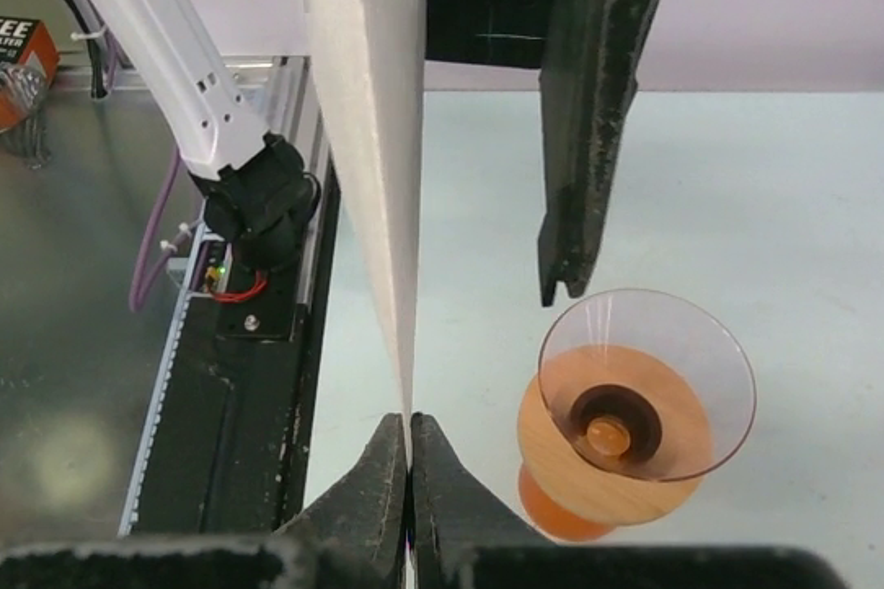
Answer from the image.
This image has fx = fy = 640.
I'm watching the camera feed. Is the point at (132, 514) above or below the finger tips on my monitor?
The point at (132, 514) appears below the finger tips in the shot.
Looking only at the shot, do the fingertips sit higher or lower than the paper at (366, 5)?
The fingertips are lower in the shot.
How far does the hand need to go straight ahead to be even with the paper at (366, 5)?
For the fingertips to be even with the paper at (366, 5), the arm must advance 2.5cm.
